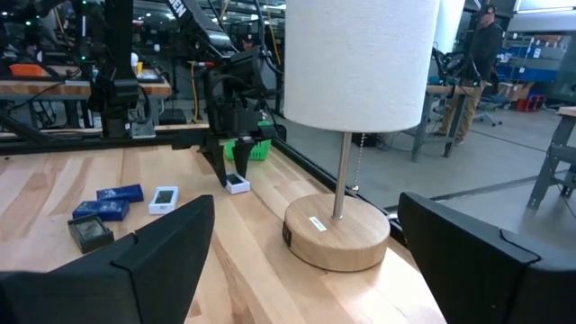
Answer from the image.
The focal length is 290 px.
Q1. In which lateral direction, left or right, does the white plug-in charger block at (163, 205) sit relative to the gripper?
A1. left

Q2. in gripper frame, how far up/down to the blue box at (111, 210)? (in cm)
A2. down by 14.8 cm

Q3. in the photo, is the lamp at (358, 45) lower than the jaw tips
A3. no

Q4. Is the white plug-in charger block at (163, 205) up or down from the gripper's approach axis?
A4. down

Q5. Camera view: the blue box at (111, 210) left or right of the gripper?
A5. left

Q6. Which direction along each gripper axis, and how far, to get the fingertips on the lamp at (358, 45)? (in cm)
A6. right by 5.3 cm; up by 6.1 cm; forward by 17.7 cm

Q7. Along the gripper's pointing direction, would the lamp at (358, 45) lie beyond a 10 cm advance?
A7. yes

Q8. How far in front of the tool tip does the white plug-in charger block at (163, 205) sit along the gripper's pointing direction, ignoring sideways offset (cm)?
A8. 28.0 cm

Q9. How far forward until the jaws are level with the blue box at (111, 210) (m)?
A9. 0.256 m

